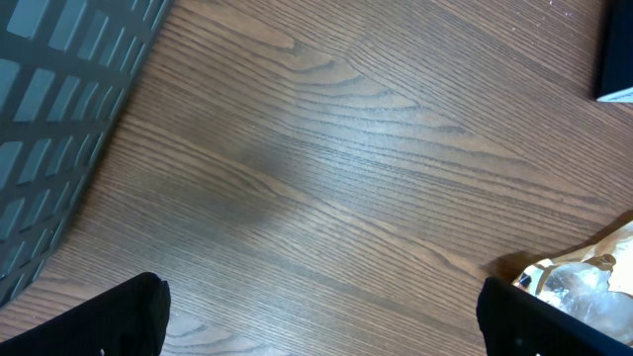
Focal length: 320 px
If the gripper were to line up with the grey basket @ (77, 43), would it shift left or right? The answer is left.
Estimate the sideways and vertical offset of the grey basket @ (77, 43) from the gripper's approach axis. You'd move 11.7 cm left and 6.4 cm up.
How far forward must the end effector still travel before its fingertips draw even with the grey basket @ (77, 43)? 9.8 cm more.
